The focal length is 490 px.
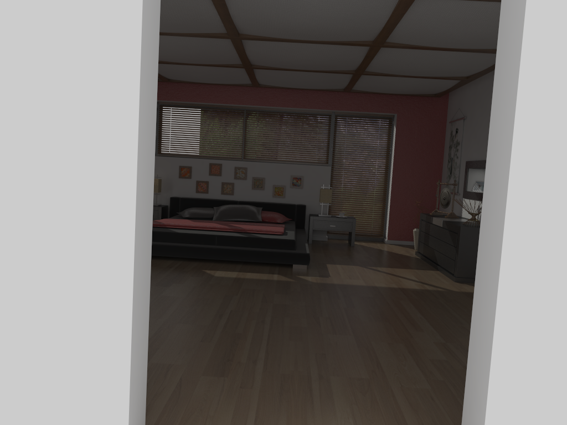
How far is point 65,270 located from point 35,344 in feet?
0.90

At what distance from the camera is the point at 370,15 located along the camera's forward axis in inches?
152

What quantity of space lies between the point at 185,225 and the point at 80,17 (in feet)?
15.0

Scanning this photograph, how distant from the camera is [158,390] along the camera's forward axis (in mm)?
2379

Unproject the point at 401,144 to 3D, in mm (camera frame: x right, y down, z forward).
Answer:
(1899, -1090, 7890)

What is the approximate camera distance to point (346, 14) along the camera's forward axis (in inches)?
151

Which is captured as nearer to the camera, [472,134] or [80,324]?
[80,324]

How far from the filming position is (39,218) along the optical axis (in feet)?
5.32

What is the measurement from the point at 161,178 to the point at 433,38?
4.85 meters

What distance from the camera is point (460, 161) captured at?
7088 millimetres

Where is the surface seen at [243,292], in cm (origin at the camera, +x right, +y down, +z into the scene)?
(-35, 71, 435)

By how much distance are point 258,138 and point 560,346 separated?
22.4 feet

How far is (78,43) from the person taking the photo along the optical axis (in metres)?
1.57

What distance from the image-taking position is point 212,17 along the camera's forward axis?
4.21 metres

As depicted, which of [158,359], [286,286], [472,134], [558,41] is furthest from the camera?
[472,134]

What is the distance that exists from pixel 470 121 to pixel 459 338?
164 inches

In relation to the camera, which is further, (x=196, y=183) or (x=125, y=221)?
(x=196, y=183)

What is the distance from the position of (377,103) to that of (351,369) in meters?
5.83

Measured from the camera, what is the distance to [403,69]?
5632 mm

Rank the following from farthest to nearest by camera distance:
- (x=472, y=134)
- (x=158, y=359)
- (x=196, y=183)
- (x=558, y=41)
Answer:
(x=196, y=183) > (x=472, y=134) > (x=158, y=359) > (x=558, y=41)

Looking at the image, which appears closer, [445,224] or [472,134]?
[445,224]

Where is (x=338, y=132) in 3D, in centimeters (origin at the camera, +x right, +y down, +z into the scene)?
(90, -133, 813)

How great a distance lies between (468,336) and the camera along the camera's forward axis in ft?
11.5
